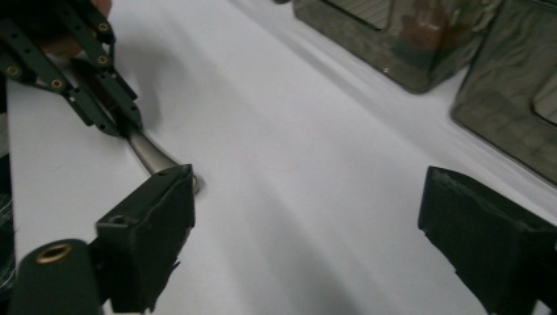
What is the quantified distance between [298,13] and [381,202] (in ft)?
0.624

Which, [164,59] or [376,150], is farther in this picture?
[164,59]

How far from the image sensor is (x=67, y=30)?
0.189 m

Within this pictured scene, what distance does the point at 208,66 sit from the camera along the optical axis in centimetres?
24.5

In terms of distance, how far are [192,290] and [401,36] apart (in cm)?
18.6

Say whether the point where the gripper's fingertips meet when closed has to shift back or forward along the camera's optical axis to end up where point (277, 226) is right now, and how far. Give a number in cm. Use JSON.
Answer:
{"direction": "forward", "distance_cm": 4.1}

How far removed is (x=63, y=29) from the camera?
0.623ft

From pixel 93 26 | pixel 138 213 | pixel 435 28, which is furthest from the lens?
pixel 93 26

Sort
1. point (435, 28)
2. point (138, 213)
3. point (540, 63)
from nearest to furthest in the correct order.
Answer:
point (138, 213), point (540, 63), point (435, 28)

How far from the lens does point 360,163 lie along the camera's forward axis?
0.549ft

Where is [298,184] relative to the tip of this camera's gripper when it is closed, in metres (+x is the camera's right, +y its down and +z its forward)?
(0.003, 0.009, 0.054)

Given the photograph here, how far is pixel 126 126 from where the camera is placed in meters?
0.203

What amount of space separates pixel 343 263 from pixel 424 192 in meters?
0.063

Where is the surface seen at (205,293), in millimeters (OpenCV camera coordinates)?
(-36, 66, 139)

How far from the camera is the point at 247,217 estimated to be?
0.159 m

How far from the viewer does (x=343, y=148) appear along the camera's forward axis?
175mm

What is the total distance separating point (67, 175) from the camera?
19.7cm

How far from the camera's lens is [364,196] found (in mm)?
155

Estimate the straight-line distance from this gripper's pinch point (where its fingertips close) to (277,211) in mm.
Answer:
52

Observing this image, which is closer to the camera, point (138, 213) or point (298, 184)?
point (138, 213)

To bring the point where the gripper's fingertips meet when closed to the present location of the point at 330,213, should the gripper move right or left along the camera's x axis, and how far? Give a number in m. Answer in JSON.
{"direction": "right", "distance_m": 0.019}

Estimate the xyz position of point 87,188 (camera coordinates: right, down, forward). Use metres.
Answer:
(-0.126, 0.020, 0.188)

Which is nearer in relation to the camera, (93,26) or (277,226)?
(277,226)

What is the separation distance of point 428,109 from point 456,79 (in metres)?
0.035

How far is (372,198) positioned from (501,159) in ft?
0.244

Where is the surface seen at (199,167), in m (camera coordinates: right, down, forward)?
(-0.051, 0.006, 0.184)

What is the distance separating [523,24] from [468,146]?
0.067 m
